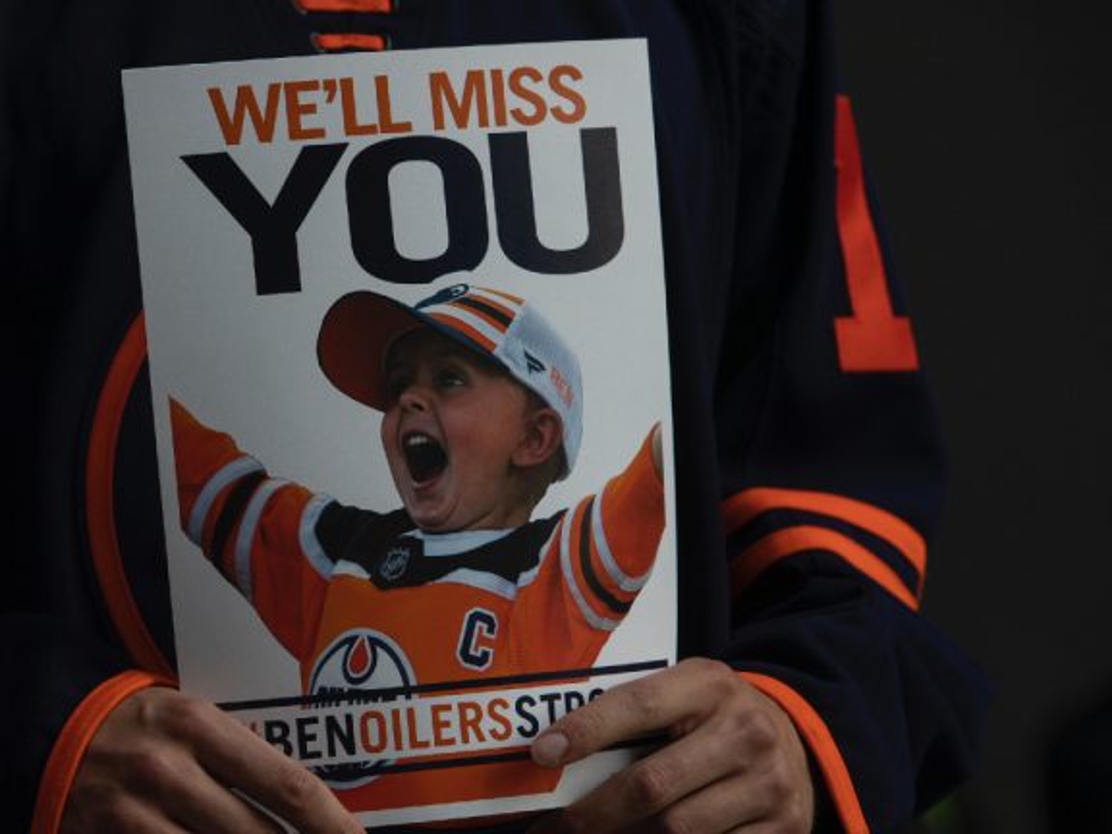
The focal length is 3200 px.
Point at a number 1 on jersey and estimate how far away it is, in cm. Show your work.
Position in the image: (863, 267)
Edge pixels: (838, 97), (879, 369)
Size in pixels = sqrt((879 - 838)^2 + (369 - 97)^2) = 275 px
Physical size ≈ 10.5 cm
Depth = focal length * physical size / size in pixels = 3200 * 10.5 / 275 = 122.2 cm
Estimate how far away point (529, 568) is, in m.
1.044
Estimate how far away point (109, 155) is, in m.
1.063
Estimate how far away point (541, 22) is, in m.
1.094
